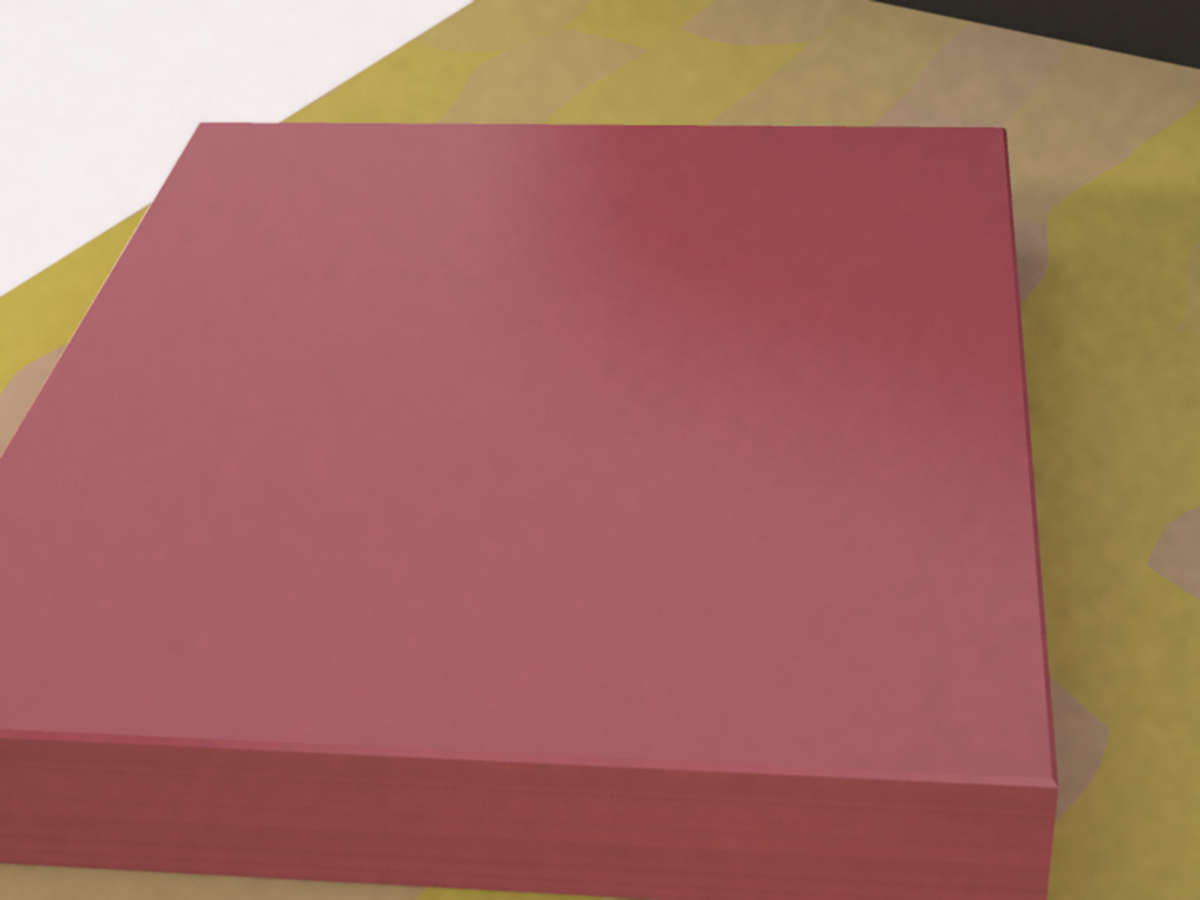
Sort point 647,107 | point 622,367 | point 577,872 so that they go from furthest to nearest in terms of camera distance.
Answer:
point 647,107
point 622,367
point 577,872

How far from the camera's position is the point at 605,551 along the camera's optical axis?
295 mm

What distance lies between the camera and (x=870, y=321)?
34.0 cm

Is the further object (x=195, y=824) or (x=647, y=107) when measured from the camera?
(x=647, y=107)

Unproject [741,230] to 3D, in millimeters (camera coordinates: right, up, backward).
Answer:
(25, 39, -366)

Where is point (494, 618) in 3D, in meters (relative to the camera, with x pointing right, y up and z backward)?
(-0.015, -0.023, -0.285)

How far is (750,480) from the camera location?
0.307 m

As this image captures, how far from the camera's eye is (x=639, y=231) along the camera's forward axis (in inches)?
14.49

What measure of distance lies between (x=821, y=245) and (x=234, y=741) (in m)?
0.146

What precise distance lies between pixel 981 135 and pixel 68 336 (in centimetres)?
17.9

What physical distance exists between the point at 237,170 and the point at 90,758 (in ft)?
0.508

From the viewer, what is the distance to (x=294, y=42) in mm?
2621

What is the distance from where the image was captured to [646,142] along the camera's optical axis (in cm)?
39.5

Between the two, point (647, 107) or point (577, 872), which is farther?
point (647, 107)

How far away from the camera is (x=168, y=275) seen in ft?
1.196

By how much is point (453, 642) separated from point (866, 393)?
0.083 meters

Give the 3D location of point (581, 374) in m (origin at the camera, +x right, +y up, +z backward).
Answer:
(-0.003, 0.012, -0.332)

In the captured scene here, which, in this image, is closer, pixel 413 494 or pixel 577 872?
pixel 577 872

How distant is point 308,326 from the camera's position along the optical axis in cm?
34.8

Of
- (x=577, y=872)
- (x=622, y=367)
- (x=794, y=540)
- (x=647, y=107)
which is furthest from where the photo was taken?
(x=647, y=107)

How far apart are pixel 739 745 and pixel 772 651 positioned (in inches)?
0.72

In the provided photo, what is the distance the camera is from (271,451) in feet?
1.049

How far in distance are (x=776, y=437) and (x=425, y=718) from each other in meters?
0.077
